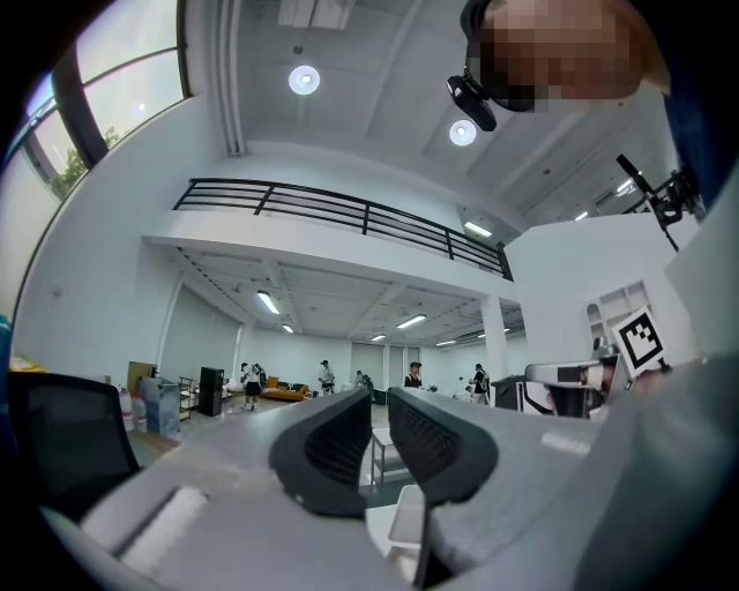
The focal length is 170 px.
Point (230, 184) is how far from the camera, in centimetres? It's roughly 202cm from the lens.
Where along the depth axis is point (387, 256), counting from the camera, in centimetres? The depth is 208cm.
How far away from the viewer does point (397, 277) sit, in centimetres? Roughly 218cm from the viewpoint.
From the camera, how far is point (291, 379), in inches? The depth is 212in.
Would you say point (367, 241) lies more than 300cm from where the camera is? nope
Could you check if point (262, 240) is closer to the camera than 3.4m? yep
